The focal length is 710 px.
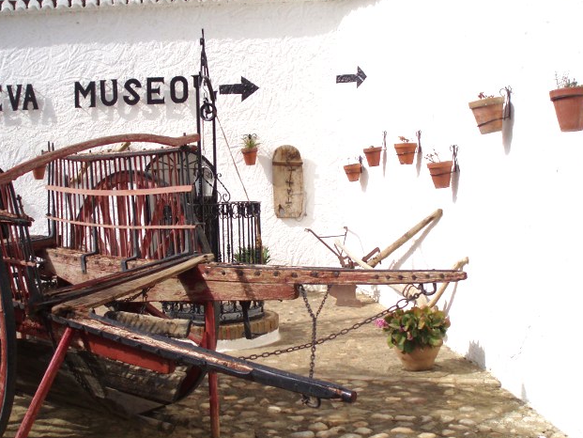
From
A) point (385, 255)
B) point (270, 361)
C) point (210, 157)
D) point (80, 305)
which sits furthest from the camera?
point (210, 157)

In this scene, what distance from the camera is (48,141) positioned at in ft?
34.4

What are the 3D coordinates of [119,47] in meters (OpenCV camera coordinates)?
(-2.53, -2.52, 10.40)

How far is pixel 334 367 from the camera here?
6.23 meters

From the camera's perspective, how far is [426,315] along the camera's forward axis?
591 centimetres

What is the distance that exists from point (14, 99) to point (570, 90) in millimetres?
8715

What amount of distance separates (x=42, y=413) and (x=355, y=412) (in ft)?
7.28

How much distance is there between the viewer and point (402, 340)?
5.87m

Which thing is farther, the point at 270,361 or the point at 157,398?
the point at 270,361

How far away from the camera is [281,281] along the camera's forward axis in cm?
388

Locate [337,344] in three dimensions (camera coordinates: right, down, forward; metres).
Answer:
(0.46, 1.27, 7.14)

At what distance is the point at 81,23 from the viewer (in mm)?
10412

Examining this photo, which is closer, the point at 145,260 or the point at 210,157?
the point at 145,260

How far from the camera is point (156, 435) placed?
176 inches

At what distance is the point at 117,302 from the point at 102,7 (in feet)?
22.5

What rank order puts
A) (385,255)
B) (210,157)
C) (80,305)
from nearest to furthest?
(80,305)
(385,255)
(210,157)

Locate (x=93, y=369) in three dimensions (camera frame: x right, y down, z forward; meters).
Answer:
(-1.11, 0.85, 3.91)

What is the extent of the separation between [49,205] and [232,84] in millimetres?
5243

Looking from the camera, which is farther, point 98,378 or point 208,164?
point 208,164

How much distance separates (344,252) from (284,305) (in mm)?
1106

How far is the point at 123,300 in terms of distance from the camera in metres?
4.20

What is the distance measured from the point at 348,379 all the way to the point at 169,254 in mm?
1856

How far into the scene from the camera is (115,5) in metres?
10.2
